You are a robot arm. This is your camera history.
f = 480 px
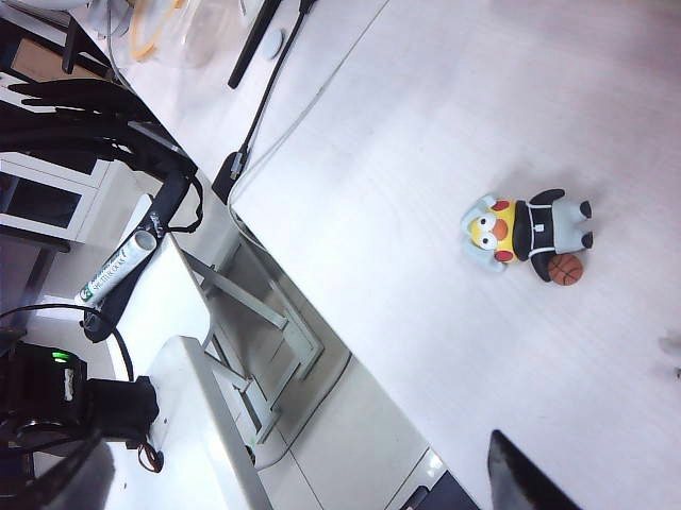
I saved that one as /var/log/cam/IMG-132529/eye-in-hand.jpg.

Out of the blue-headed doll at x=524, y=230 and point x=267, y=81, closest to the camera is the blue-headed doll at x=524, y=230.
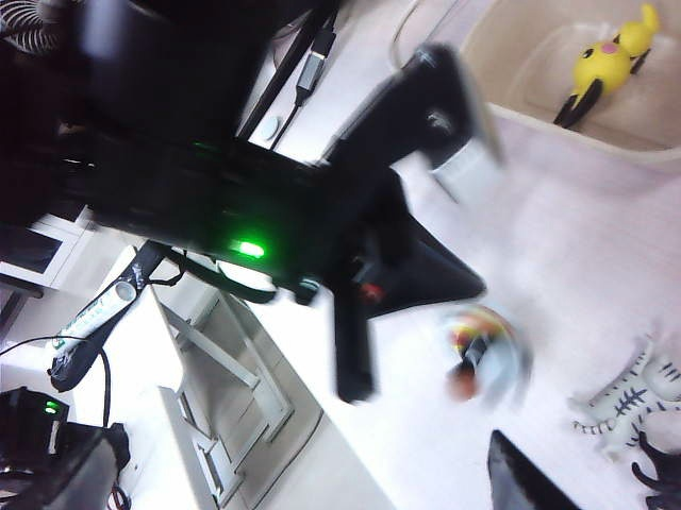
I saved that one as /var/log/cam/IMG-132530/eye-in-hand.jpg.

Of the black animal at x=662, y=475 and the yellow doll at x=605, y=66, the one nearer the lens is the black animal.
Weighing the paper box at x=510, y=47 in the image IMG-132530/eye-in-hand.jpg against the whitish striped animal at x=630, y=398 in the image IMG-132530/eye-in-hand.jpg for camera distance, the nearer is the whitish striped animal.
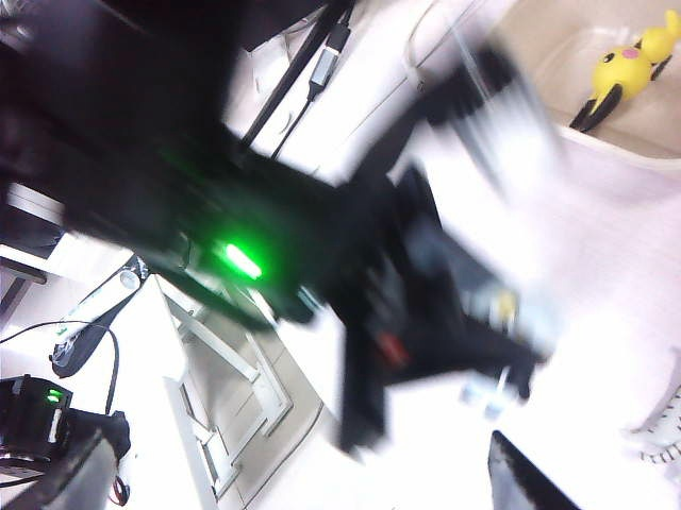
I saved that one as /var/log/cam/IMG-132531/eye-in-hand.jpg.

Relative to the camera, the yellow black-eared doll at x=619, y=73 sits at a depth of 282 mm.
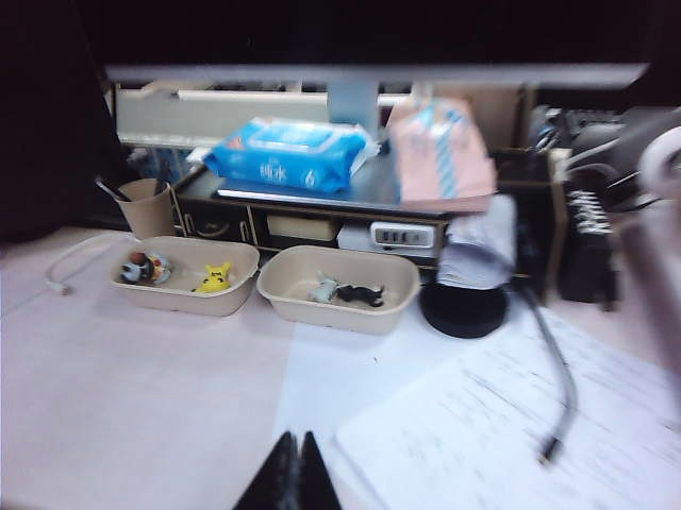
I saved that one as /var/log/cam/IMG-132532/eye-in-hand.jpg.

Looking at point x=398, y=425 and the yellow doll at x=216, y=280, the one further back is the yellow doll at x=216, y=280.
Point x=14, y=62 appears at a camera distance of 607 mm.
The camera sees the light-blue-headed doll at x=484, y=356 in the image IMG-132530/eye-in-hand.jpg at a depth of 295 mm.
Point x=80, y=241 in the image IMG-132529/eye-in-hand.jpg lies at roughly 3460 mm from the camera.
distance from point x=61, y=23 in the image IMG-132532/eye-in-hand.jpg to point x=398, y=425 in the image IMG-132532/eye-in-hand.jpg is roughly 623 mm
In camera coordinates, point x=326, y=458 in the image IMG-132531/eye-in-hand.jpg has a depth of 1325 mm.
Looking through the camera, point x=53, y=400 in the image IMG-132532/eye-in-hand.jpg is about 504 mm away.
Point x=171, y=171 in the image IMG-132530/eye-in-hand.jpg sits 167 mm from the camera.
